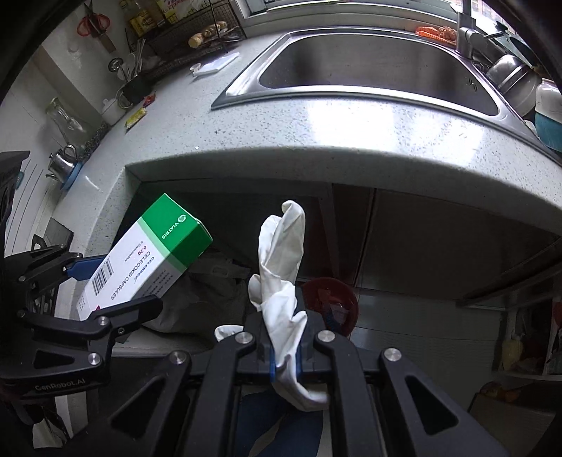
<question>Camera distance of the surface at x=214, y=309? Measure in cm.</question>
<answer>72.2 cm</answer>
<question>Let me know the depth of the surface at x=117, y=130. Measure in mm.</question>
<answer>377 mm</answer>
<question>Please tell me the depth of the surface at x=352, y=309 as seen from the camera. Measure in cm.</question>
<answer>63.4 cm</answer>
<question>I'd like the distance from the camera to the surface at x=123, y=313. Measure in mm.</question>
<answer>93 mm</answer>
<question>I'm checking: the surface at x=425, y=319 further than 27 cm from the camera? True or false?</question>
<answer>true</answer>
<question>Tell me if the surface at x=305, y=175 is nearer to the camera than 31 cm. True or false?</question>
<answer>true</answer>
